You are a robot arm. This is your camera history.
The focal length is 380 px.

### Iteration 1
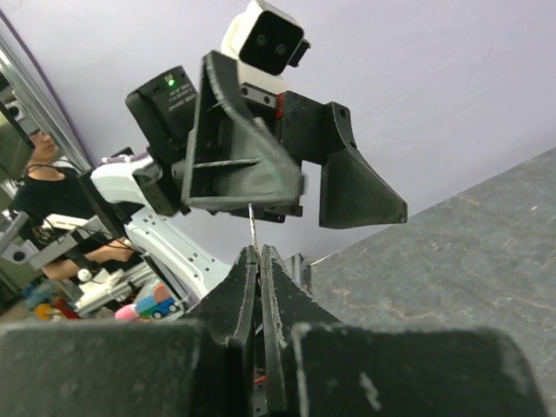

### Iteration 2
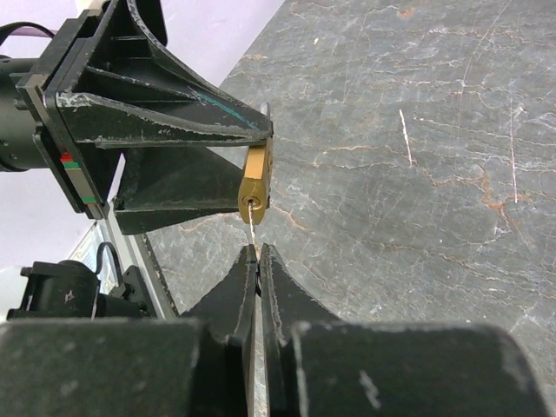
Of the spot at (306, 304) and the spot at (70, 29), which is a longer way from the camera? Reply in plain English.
In this photo, of the spot at (306, 304) and the spot at (70, 29), the more distant one is the spot at (70, 29).
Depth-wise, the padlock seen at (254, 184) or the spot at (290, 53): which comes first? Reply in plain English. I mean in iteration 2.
Of the two, the padlock seen at (254, 184) and the spot at (290, 53), the one nearest the camera is the padlock seen at (254, 184).
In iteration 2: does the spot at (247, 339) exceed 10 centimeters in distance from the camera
no
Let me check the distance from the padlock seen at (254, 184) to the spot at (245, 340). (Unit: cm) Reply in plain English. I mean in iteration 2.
As the crow flies, the padlock seen at (254, 184) to the spot at (245, 340) is 9.8 centimeters.
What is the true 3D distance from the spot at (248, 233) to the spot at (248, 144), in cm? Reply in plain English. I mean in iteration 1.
The spot at (248, 233) and the spot at (248, 144) sit about 63.9 centimeters from each other.
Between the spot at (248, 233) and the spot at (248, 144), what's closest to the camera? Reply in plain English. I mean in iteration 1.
Of the spot at (248, 233) and the spot at (248, 144), the lower depth value goes to the spot at (248, 144).
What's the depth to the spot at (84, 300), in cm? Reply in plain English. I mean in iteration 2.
Relative to the camera, the spot at (84, 300) sits at a depth of 39.6 centimeters.
